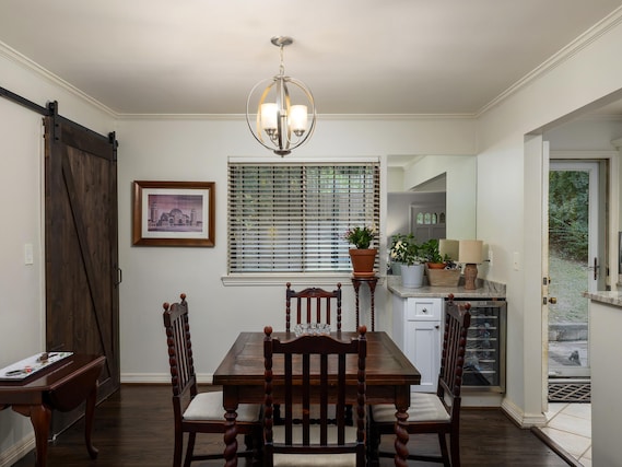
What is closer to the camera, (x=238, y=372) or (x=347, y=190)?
(x=238, y=372)

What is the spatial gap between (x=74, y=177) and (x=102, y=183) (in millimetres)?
485

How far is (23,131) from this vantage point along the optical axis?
9.51ft

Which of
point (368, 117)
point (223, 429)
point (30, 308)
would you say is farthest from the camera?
point (368, 117)

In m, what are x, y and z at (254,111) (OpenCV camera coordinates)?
(-0.50, -1.09, 4.05)

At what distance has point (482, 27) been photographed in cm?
244

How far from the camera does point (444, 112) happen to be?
415cm

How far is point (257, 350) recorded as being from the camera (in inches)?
102

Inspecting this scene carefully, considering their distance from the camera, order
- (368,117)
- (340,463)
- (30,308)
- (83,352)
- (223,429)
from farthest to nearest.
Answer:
(368,117) > (83,352) > (30,308) > (223,429) > (340,463)

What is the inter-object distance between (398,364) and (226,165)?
8.74 feet

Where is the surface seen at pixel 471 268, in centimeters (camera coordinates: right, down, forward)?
(138, 30, 391)

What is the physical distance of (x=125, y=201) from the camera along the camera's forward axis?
14.0 ft

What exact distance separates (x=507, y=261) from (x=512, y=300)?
0.30m

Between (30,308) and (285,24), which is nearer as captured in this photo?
(285,24)

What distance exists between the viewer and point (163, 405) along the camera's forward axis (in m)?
3.74

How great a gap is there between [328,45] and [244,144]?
1795 mm

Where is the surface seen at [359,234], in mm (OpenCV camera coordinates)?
(425, 10, 4029)

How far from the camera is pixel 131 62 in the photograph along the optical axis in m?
2.96

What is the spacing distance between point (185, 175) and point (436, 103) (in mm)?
2346

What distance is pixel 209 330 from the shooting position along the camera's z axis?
428 cm

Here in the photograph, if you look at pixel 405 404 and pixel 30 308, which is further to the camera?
pixel 30 308

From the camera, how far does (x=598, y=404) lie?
2389 millimetres

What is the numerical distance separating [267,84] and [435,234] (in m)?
2.08
